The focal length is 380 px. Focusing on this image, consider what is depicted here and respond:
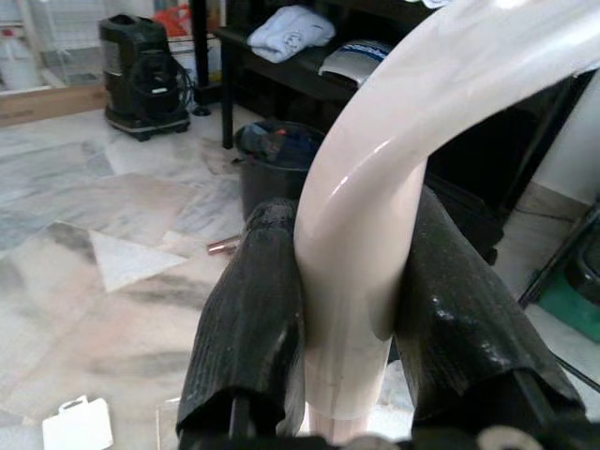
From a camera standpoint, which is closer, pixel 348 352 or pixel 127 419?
pixel 348 352

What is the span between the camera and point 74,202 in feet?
3.739

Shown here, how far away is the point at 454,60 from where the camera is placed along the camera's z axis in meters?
0.085

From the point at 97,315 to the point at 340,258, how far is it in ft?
3.092

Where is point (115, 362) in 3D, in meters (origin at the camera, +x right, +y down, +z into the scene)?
(-0.383, 0.300, 0.778)

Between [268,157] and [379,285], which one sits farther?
[268,157]

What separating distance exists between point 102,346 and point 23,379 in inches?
5.54

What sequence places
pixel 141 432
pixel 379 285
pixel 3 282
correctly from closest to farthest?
pixel 379 285
pixel 141 432
pixel 3 282

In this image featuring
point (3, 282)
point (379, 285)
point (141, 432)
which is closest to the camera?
point (379, 285)

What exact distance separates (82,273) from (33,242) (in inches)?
7.47

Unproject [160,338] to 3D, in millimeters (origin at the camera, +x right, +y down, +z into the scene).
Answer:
(-307, 266, 826)

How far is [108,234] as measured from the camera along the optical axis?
1.045 meters

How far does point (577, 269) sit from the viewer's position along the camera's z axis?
0.619m

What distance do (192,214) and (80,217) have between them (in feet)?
1.027

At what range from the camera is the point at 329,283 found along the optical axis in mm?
66

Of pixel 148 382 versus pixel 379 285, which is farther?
pixel 148 382

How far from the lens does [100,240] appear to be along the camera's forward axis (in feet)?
3.367

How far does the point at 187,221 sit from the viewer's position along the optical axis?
3.691 ft

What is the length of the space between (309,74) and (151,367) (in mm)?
816

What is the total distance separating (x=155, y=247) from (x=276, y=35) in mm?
678

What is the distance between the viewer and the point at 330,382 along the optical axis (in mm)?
90

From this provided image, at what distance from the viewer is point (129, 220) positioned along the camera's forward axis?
43.29 inches

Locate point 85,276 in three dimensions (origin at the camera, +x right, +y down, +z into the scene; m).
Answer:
(-0.530, 0.145, 0.927)
